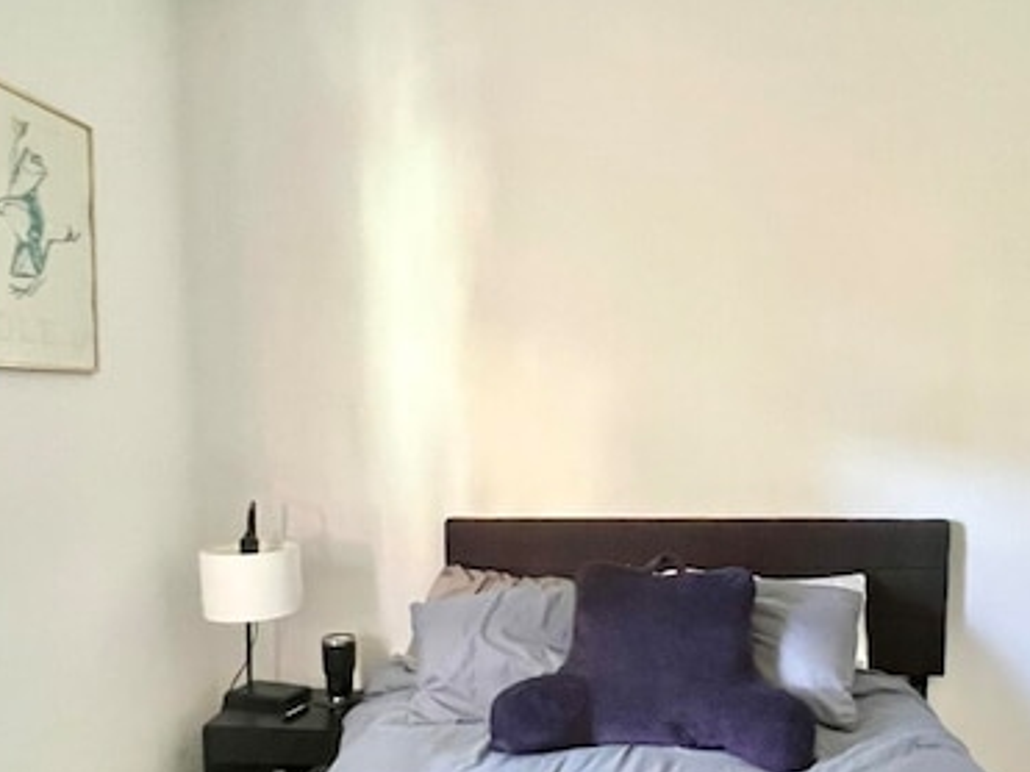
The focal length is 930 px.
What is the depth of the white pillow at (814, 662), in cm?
237.9
